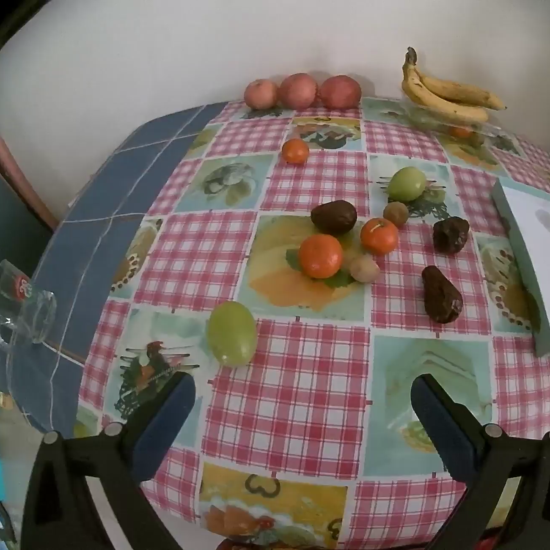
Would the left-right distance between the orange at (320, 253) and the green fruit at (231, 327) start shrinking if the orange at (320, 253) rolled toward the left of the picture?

Yes

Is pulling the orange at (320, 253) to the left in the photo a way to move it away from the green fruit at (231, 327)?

No

